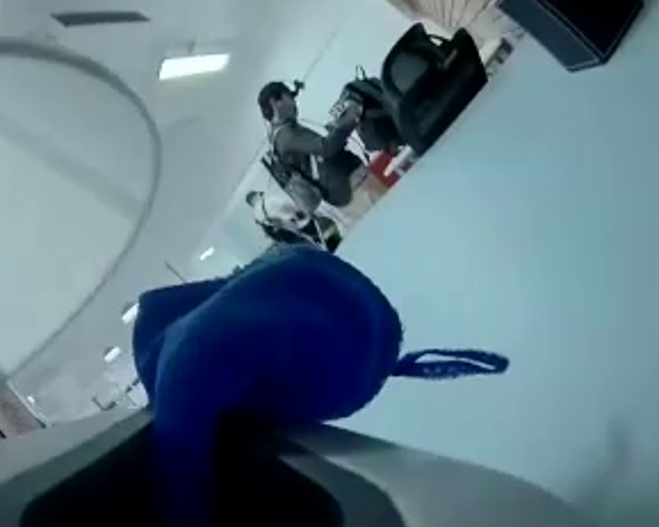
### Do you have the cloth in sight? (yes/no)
Yes.

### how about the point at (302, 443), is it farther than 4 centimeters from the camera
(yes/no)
Yes.

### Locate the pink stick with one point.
The camera can't see the pink stick from here.

